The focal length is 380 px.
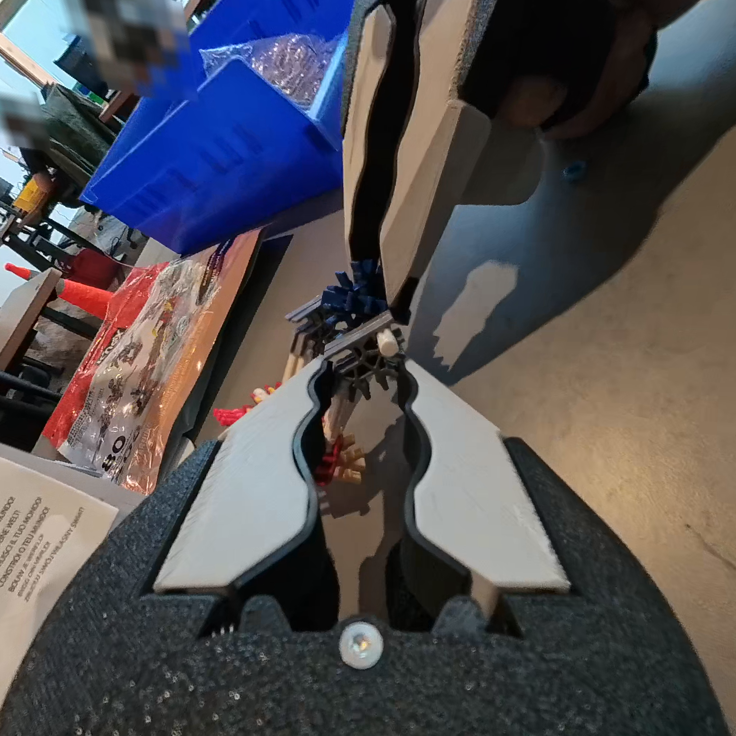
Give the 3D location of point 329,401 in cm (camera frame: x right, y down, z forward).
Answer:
(-1.3, 1.3, 13.1)

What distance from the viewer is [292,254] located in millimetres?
315

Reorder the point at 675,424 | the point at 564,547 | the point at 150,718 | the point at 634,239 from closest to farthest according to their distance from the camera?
the point at 150,718 → the point at 564,547 → the point at 675,424 → the point at 634,239

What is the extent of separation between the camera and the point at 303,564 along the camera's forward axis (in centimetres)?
6.7

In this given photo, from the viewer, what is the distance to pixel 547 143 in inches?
8.26

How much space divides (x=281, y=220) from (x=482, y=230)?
0.686ft

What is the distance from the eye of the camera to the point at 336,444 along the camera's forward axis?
5.80 inches

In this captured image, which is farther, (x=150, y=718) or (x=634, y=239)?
(x=634, y=239)

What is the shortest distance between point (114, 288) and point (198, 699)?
4320 millimetres

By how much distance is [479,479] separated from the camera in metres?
0.08

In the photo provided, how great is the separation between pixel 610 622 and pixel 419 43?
0.16 meters

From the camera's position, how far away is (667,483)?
113 mm

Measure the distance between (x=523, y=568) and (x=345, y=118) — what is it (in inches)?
6.97

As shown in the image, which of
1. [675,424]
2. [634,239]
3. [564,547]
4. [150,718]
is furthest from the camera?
[634,239]

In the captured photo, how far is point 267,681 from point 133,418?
0.35 m

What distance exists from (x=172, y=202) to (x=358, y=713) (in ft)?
1.42

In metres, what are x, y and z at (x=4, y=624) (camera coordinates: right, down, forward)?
(-0.111, 0.079, 0.111)

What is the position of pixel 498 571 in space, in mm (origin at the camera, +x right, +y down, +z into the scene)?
(22, 35, 61)

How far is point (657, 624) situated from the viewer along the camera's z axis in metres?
0.05

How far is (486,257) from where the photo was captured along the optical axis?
0.20 m

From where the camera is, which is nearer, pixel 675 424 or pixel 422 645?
pixel 422 645

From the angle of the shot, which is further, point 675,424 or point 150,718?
point 675,424

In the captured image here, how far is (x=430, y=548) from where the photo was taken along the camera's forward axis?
0.07 meters
